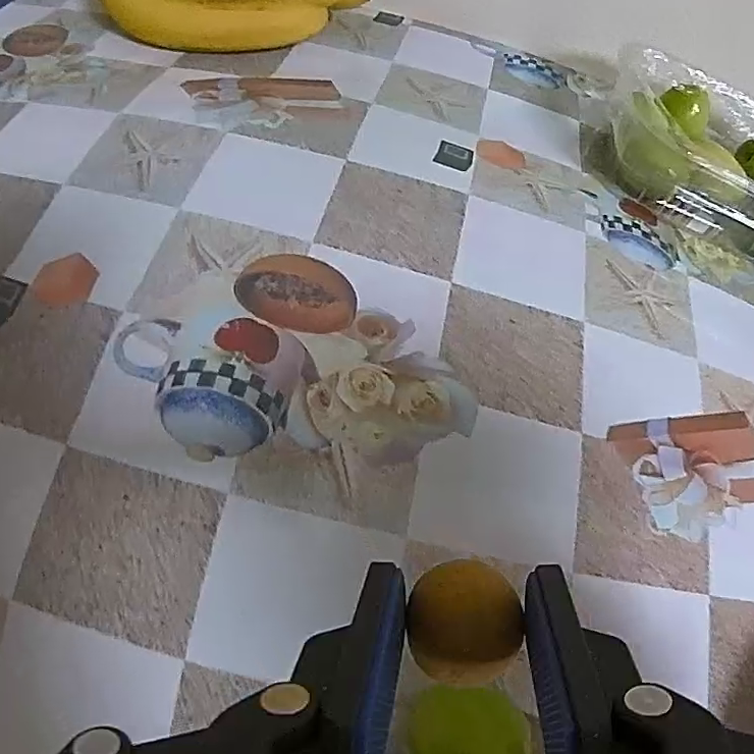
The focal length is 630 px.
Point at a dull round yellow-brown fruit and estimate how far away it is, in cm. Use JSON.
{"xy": [465, 616], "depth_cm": 11.8}
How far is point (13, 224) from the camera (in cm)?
23.4
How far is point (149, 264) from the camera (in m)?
0.246
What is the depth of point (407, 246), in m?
0.291
